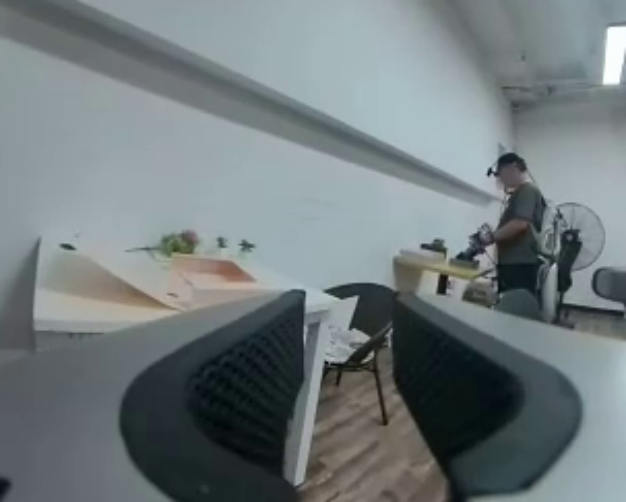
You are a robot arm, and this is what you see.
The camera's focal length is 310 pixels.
the surface at (193, 85) depth from viewpoint (m):
1.08
the surface at (420, 279) observed depth (m):
2.83
deeper object, the surface at (383, 317) vs the surface at (523, 7):
surface at (523, 7)
sensor-to-surface at (567, 34) distance (m):
2.24
closest to lens, the surface at (614, 325) or the surface at (439, 93):
surface at (439, 93)
the surface at (439, 93) → the surface at (614, 325) length (m):
3.79
straight-line distance the surface at (420, 279) to the surface at (523, 7) (m):
2.98
